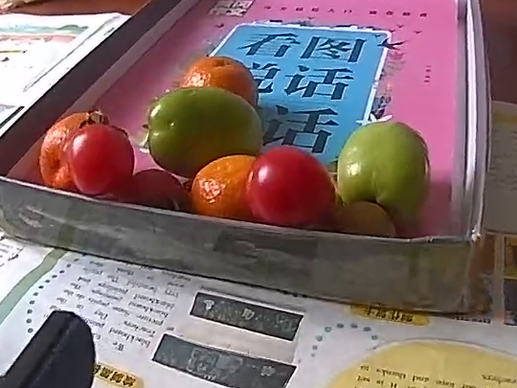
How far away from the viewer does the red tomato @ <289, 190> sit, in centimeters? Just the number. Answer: 20.5
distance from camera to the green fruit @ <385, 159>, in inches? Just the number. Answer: 9.0
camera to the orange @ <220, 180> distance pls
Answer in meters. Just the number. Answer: 0.229
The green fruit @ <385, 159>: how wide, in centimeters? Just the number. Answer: 3.8
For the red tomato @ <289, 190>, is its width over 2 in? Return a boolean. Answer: False
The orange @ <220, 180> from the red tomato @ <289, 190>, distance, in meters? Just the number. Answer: 0.036
